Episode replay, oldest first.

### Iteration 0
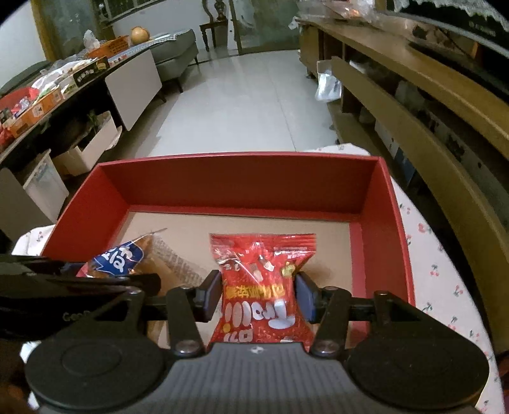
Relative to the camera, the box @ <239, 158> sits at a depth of 18 cm.

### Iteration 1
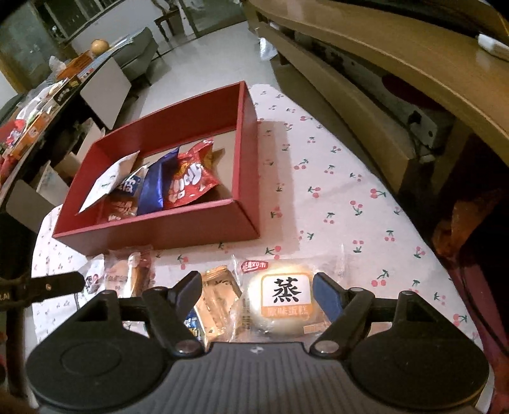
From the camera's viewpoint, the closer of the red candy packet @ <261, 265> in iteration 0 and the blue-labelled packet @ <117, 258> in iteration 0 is the red candy packet.
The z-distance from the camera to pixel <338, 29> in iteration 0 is 45 cm.

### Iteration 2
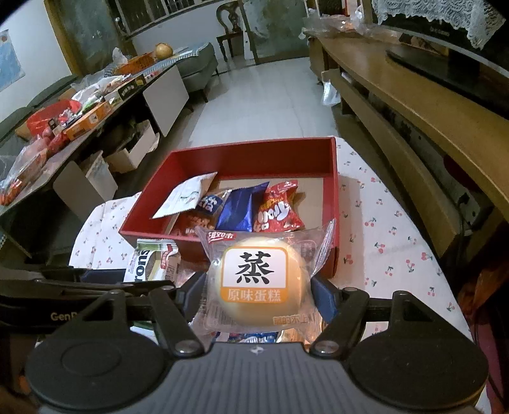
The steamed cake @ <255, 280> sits 11 cm from the camera.

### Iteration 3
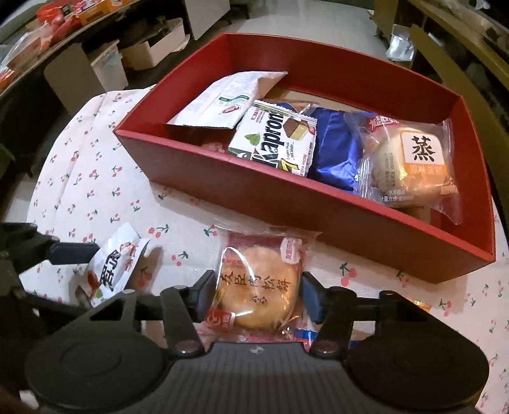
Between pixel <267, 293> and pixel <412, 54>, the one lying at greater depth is pixel <412, 54>.
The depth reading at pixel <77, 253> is 15 cm.
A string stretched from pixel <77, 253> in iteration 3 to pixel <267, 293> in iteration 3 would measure 15 cm.
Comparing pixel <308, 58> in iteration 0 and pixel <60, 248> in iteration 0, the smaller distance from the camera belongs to pixel <60, 248> in iteration 0.
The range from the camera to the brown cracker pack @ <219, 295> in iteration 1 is 19 cm.
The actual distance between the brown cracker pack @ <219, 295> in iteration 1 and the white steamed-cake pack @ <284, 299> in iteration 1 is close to 6 cm.
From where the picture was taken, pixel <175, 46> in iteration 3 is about 66 cm away.
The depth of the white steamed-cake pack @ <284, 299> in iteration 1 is 16 cm.
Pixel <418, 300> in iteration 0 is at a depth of 15 cm.
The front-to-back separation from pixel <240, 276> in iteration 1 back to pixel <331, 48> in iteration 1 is 9 cm.
